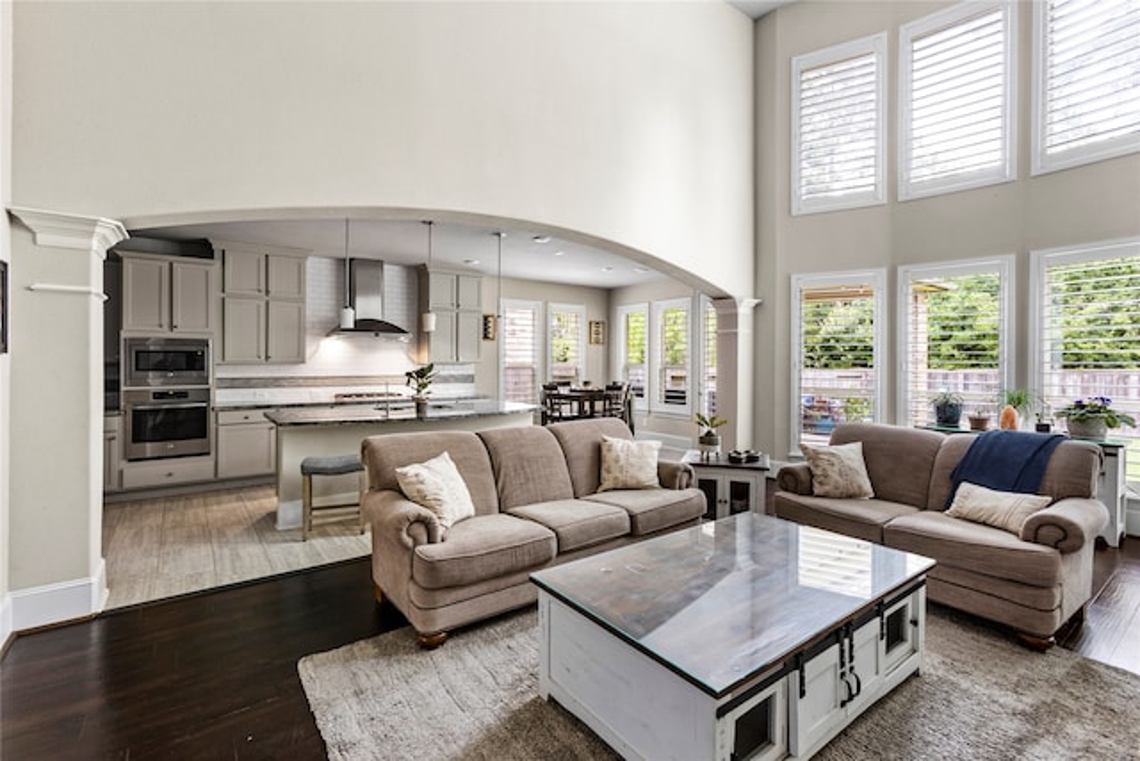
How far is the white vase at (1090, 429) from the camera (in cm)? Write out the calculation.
Endpoints: (1067, 429), (1109, 429)
Physical span ≈ 31.3 cm
Span in the image = 1109 - 1067 = 42 px
Focal length ≈ 540 px
Depth = focal length × physical span / span in the image = 540 × 31.3 / 42 = 402.4 cm
